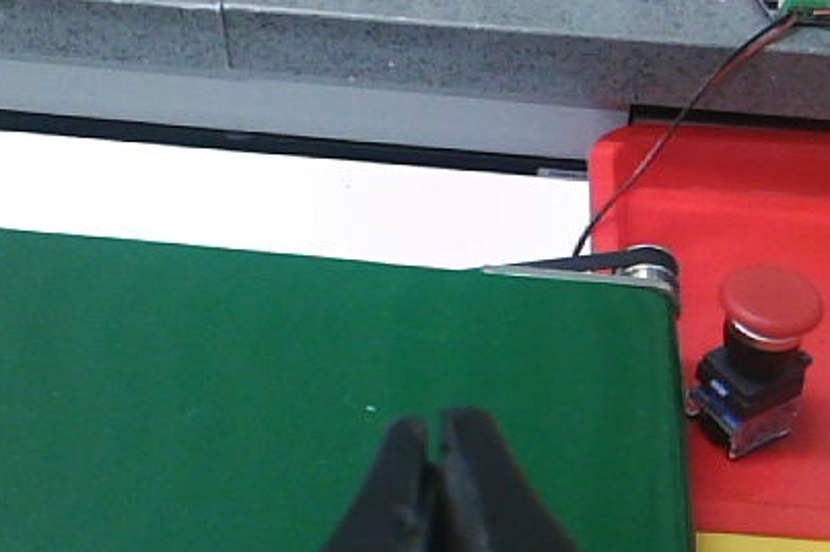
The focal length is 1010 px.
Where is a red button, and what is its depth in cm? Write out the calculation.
Position in the image: (771, 301)
Edges: (722, 282), (817, 320)
Size in pixels = sqrt((817 - 722)**2 + (320 - 282)**2) = 102 px
Real size ~ 3.7 cm
Depth = focal length * real size / size in pixels = 1010 * 3.7 / 102 = 36.6 cm
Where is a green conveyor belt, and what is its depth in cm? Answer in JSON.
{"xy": [143, 406], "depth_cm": 35.1}
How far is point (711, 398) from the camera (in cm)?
41.3
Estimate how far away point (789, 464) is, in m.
0.415
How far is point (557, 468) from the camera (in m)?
0.332
